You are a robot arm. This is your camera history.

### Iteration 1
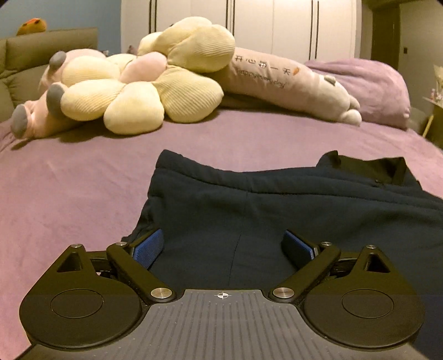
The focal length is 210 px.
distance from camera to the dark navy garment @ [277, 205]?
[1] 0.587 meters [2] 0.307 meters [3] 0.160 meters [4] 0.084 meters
[3]


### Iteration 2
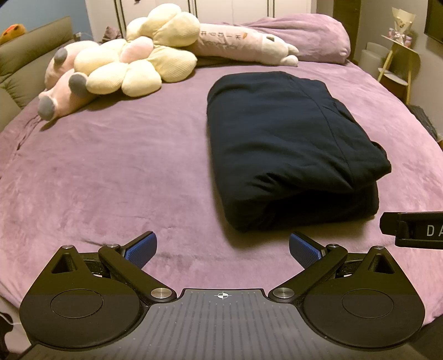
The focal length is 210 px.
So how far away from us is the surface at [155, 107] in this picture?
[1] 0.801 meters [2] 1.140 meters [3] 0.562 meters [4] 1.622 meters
[3]

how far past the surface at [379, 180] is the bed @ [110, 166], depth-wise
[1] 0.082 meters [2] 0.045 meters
[1]

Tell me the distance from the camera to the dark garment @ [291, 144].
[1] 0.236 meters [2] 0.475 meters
[1]

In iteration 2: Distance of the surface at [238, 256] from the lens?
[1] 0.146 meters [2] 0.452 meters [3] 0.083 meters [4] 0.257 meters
[4]

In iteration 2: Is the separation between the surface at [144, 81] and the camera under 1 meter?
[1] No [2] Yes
[2]

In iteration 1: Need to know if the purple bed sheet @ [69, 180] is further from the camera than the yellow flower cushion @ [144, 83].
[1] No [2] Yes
[1]

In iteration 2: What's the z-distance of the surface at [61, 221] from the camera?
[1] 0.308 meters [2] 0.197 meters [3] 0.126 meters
[1]

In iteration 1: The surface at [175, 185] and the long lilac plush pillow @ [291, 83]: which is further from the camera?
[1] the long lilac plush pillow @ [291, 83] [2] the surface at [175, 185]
[1]

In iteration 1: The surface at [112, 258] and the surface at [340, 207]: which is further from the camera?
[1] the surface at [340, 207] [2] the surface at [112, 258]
[1]

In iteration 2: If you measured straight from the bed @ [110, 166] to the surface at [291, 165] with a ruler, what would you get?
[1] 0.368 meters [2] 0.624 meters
[1]

